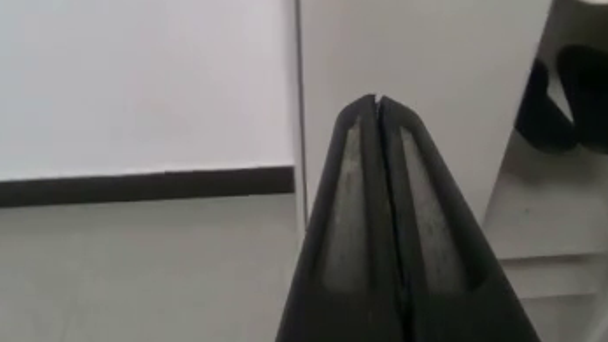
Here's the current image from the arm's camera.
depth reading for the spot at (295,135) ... 60.3 centimetres
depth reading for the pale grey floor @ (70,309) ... 95.0 centimetres
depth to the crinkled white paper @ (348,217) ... not found
